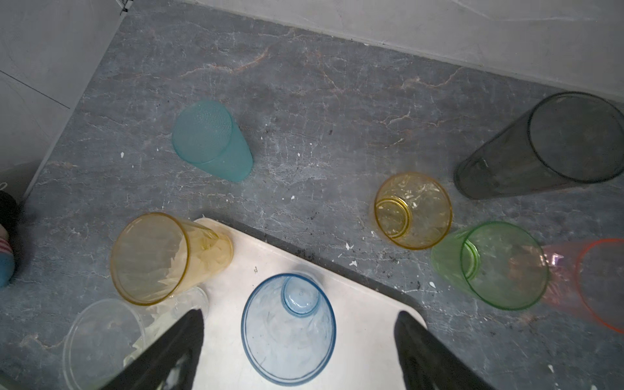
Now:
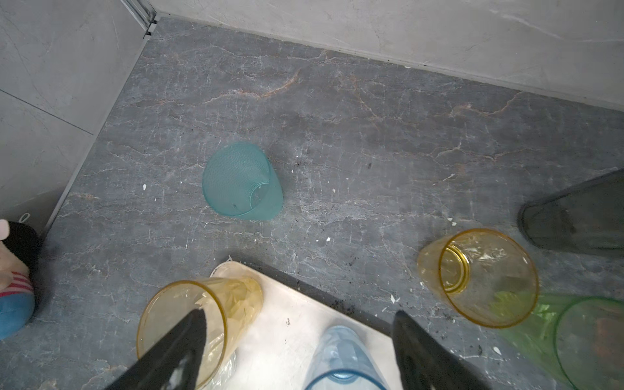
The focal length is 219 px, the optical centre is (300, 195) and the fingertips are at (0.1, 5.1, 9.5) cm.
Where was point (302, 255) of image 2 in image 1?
[269, 212]
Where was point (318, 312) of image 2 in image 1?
[282, 260]
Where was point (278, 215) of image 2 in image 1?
[248, 177]
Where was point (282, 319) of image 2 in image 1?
[251, 267]
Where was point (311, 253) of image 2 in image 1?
[277, 209]
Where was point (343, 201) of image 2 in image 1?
[306, 164]
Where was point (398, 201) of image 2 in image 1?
[354, 163]
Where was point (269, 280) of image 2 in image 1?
[239, 234]
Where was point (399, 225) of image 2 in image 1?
[354, 183]
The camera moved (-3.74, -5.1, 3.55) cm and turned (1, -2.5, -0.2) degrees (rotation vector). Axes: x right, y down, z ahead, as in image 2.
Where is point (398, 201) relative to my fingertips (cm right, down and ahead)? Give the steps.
Same point in image 1: (354, 163)
Lens distortion: small
Without the rotation = (354, 163) rotated by (-1, 2.5, 0.2) degrees = (364, 167)
Disparity in x = 364 - 398 = -34 px
Pixels from centre = 364 - 300 = 64 px
Depth = (focal length * move right - pixels from centre * move ahead) / disparity = (219 * (-3.74) - 64 * 3.55) / (-34) = (-819.06 - 227.2) / (-34) = -1046.26 / (-34) = 30.8 cm
Right of the camera = (x - centre x) * depth / focal length = (398 - 300) * 30.8 / 219 = 13.8 cm
Down from the camera = (y - centre y) * depth / focal length = (201 - 195) * 30.8 / 219 = 0.8 cm
From the fingertips = (right, down, depth) - fingertips = (13.8, 0.8, 30.8) - (0.1, 5.1, 9.5) = (13.7, -4.3, 21.3) cm
Between the fingers? no
